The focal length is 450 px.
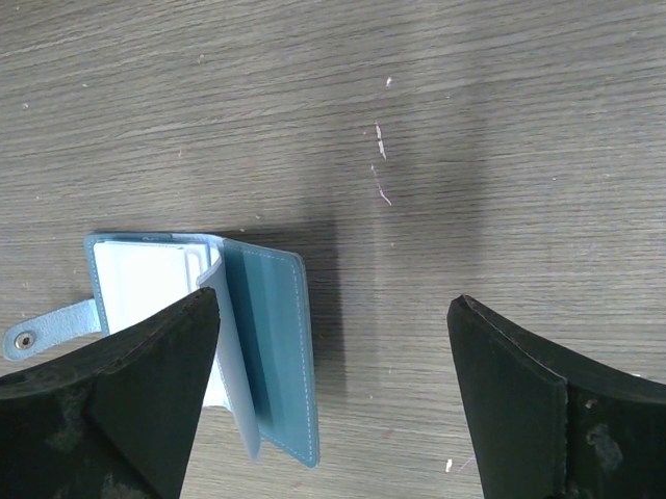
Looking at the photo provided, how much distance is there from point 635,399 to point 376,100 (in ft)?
0.55

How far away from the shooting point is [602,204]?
183 millimetres

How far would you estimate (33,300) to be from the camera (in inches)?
11.70

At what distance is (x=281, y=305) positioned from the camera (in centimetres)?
19.4

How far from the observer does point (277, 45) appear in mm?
208

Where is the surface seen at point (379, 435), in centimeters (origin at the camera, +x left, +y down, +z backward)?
(-2.5, 10.1, -24.4)

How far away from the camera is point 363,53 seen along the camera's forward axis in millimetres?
197

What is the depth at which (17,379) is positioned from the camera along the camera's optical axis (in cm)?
7.6

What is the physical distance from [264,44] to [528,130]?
124 mm

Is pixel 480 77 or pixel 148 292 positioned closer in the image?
pixel 480 77

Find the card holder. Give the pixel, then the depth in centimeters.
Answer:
(266, 343), 20.4 centimeters

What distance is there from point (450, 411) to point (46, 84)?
0.923 feet

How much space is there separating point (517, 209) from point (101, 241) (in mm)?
224

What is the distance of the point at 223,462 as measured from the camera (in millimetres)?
283

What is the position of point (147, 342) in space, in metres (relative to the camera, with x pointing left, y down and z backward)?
(0.040, 0.020, -0.098)

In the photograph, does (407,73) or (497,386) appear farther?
(407,73)

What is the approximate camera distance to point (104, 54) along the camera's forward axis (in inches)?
9.27

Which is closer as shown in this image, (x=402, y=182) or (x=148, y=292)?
(x=402, y=182)
